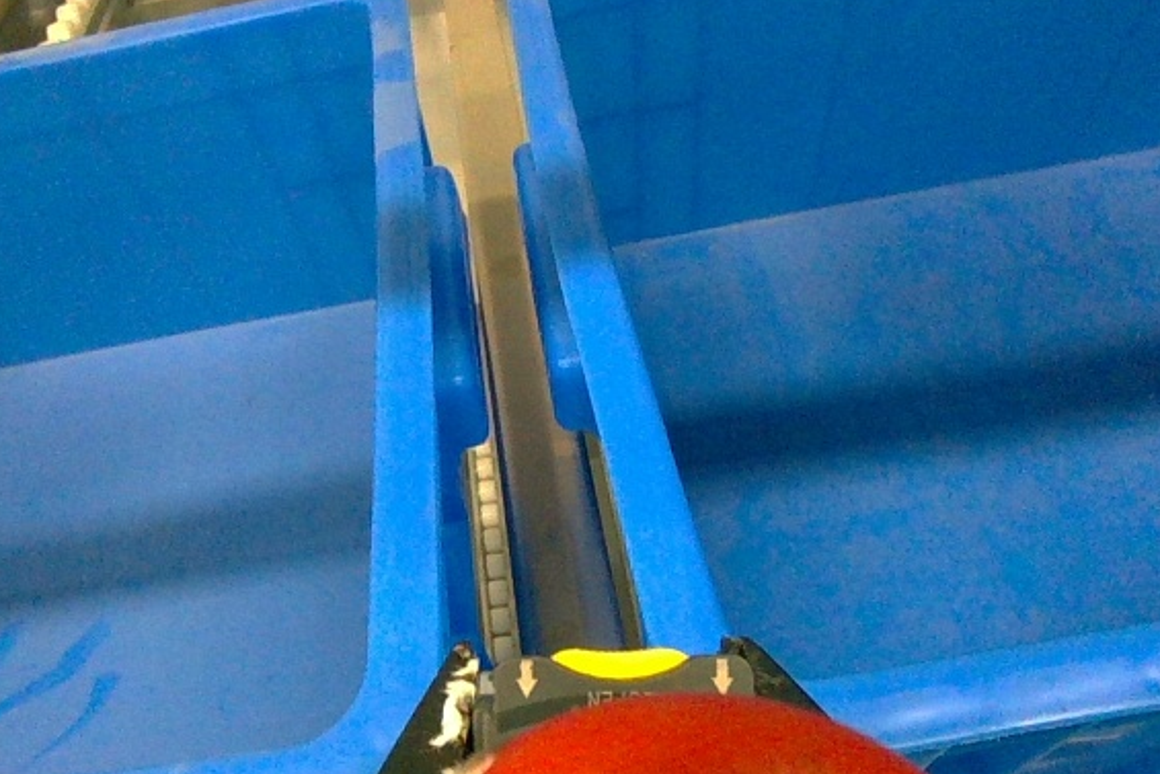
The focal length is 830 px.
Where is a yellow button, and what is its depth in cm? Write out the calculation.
Location: (649, 662)
Opposite edges: (559, 664), (680, 664)
Apparent span = 680 - 559 = 121 px
Physical span ≈ 1.3 cm
Distance = focal length × physical span / apparent span = 830 × 1.3 / 121 = 8.9 cm
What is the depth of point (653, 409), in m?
0.186
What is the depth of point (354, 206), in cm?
39.6
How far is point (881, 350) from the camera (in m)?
0.391
